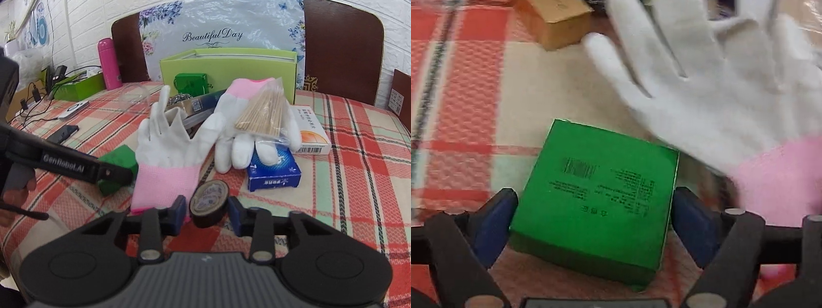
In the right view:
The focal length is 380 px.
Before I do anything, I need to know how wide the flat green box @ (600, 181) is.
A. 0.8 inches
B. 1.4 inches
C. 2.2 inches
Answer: C. 2.2 inches
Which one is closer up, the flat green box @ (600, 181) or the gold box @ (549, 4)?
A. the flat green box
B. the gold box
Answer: A. the flat green box
